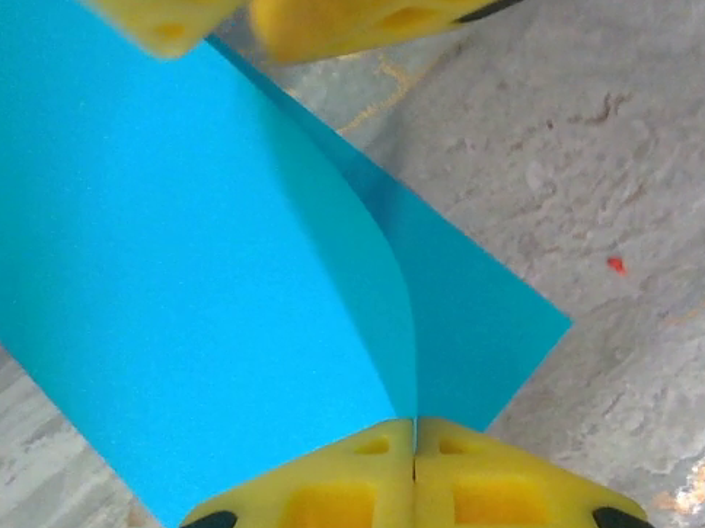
- Checking: how far is the marble table at column 686, row 178 from my camera right now?
(a) 12.6cm
(b) 6.8cm
- (a) 12.6cm
- Guess how far the surface at column 162, row 179 is from the lens.
(a) 7.9cm
(b) 4.7cm
(c) 21.8cm
(d) 13.1cm
- (d) 13.1cm
- Range to the surface at column 249, row 306?
(a) 12.8cm
(b) 1.6cm
(c) 6.5cm
(d) 3.3cm
- (a) 12.8cm
- Quick one: depth of the surface at column 249, row 67?
(a) 10.1cm
(b) 29.1cm
(c) 20.5cm
(d) 14.4cm
- (d) 14.4cm
- For the surface at column 373, row 153 and the surface at column 632, row 444, whose distance to the camera is larger?
(a) the surface at column 373, row 153
(b) the surface at column 632, row 444
- (a) the surface at column 373, row 153
